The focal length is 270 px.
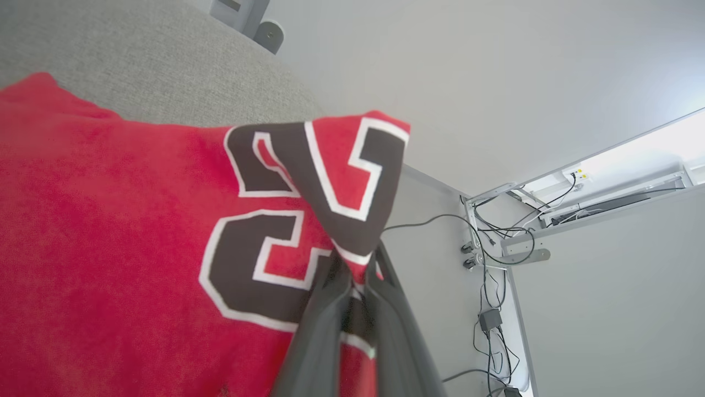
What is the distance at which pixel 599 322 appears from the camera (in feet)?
2.559

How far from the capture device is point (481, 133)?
771 millimetres

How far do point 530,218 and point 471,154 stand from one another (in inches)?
33.42

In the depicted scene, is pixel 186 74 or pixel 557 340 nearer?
pixel 186 74

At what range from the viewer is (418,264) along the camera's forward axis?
0.877 meters

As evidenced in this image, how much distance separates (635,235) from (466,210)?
51.1cm

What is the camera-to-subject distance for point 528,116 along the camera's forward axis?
0.709 metres

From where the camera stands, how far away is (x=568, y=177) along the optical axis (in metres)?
1.248

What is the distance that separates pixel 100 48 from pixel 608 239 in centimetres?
116.4

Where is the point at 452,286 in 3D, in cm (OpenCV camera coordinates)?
(34.9, 31.3, 92.8)

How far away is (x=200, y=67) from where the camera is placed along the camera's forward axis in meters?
0.244

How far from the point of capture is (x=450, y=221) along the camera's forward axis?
1.056 m

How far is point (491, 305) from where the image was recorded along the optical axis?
100.8cm

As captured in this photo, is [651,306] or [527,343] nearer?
[651,306]

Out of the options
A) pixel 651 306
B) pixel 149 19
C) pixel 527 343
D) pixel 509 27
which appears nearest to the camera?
pixel 149 19

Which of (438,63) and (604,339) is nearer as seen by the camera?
(438,63)

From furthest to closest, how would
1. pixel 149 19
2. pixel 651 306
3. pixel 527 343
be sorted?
pixel 527 343 → pixel 651 306 → pixel 149 19

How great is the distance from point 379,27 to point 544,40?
337mm

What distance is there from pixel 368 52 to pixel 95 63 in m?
0.455

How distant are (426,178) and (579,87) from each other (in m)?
0.501

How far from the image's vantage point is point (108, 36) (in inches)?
7.81

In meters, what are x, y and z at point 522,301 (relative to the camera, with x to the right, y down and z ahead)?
(0.628, 0.388, 0.977)

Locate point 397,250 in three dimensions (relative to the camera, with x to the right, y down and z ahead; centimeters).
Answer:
(14.8, 17.0, 85.1)
